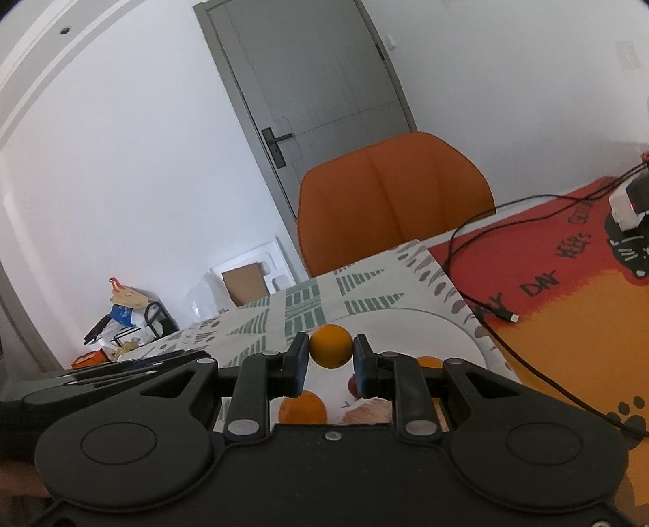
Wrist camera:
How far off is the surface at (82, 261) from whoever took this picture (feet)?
about 5.4 feet

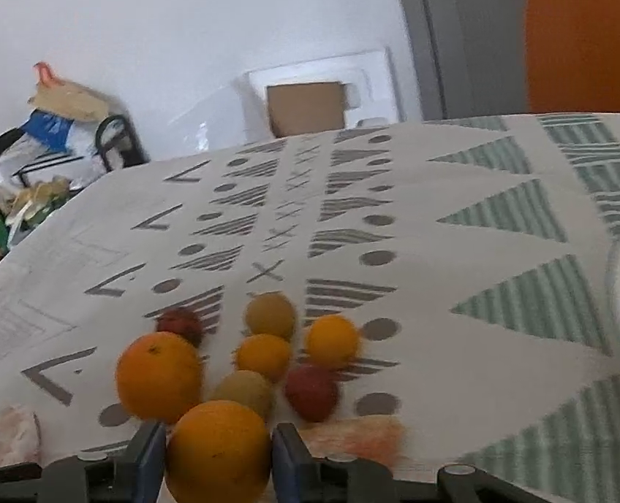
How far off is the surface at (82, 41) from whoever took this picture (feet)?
about 5.6 feet

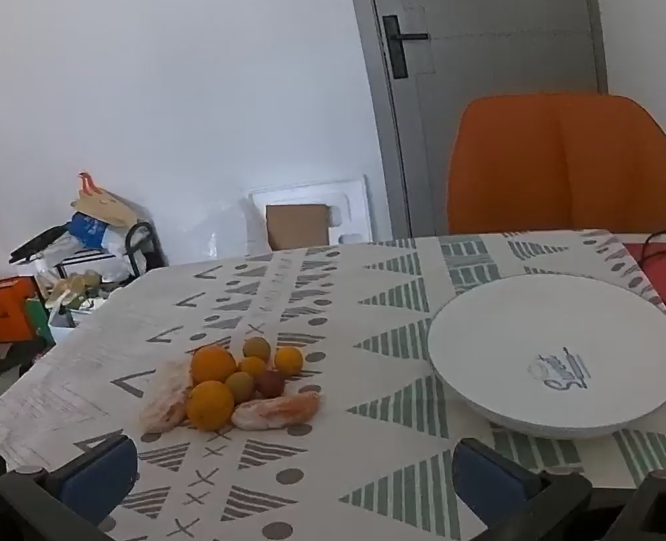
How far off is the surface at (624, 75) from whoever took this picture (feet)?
about 4.5 feet

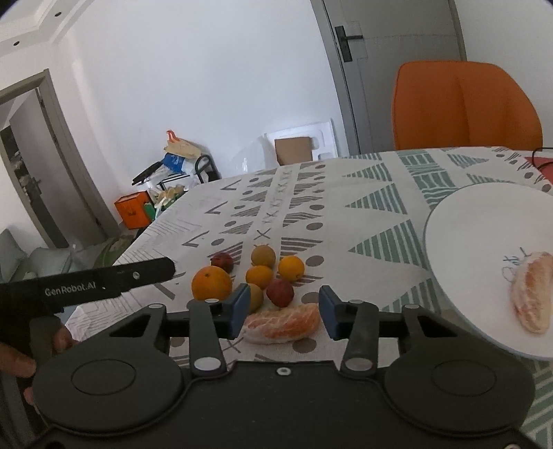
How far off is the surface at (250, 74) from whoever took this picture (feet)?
about 4.7 feet

